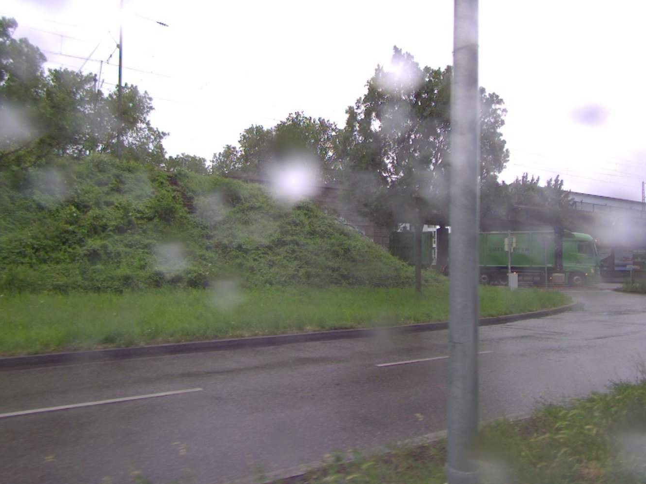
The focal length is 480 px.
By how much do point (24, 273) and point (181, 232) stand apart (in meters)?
7.38

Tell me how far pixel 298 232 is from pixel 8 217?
12.2m

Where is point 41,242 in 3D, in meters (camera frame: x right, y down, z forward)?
(-9.62, 0.01, 15.66)

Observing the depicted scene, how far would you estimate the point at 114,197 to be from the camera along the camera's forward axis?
66.8 ft

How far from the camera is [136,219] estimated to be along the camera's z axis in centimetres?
1948

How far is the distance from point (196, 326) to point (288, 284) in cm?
781

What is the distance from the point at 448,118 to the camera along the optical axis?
2.94 meters

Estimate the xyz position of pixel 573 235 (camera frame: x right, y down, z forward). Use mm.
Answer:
(17311, -441, 35017)

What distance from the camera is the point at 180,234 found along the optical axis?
758 inches

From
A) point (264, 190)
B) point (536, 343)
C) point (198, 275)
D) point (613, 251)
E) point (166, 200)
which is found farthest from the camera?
point (613, 251)

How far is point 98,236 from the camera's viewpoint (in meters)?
17.6

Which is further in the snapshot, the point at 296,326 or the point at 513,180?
the point at 513,180

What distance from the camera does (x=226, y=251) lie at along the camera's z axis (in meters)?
20.0

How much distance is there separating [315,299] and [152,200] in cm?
958

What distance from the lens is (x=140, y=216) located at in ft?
65.5

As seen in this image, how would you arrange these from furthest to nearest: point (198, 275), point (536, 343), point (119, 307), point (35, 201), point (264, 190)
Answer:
1. point (264, 190)
2. point (35, 201)
3. point (198, 275)
4. point (119, 307)
5. point (536, 343)

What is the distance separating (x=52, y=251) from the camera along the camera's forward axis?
15605mm

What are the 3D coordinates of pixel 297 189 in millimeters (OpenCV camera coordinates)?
(-1694, -3247, 30930)

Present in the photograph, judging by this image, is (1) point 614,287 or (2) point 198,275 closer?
(2) point 198,275

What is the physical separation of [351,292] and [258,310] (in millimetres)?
6380

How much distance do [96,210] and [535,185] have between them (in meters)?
72.7

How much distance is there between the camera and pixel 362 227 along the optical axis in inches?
1338

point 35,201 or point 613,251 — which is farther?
point 613,251
